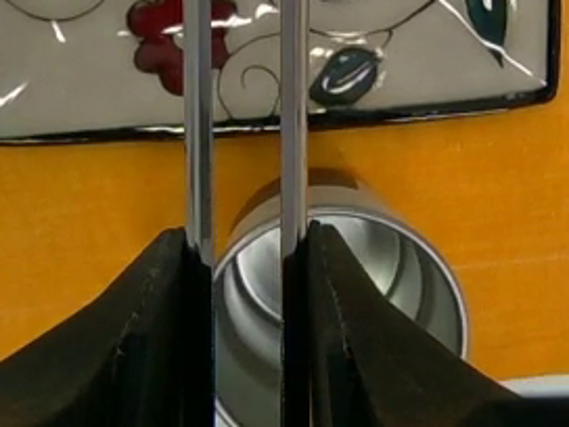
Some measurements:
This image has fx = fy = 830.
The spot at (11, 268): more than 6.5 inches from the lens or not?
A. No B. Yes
B
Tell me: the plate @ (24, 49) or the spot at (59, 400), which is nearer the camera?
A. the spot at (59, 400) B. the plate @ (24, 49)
A
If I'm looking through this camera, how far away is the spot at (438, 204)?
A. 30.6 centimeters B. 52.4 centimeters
A
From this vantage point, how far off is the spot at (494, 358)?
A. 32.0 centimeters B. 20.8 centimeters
A
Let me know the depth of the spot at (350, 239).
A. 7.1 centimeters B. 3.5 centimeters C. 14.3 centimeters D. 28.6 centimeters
D
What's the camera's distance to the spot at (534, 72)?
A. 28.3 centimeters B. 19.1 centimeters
A
